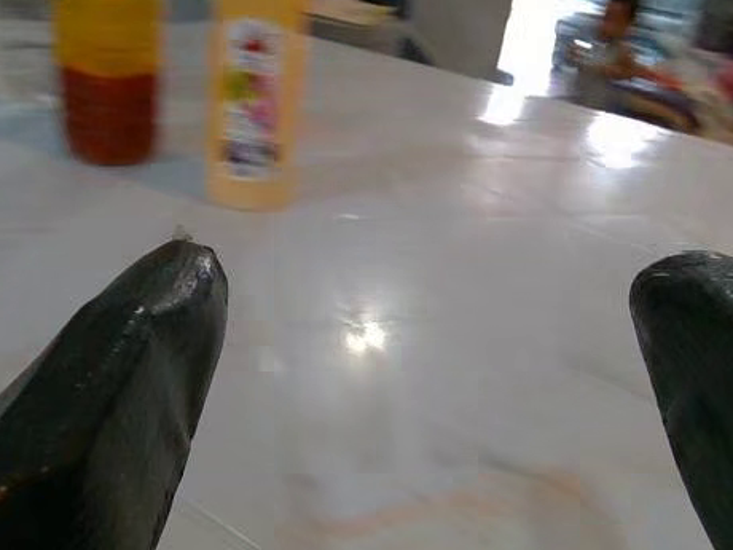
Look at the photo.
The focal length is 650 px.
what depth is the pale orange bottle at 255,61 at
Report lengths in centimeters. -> 34.1 cm.
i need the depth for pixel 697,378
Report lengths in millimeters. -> 83 mm.
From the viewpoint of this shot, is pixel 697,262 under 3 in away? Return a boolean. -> False
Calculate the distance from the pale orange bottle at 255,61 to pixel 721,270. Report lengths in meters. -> 0.299 m.
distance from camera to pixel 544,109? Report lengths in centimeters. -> 76.7 cm.
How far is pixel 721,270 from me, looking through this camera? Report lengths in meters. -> 0.087 m.
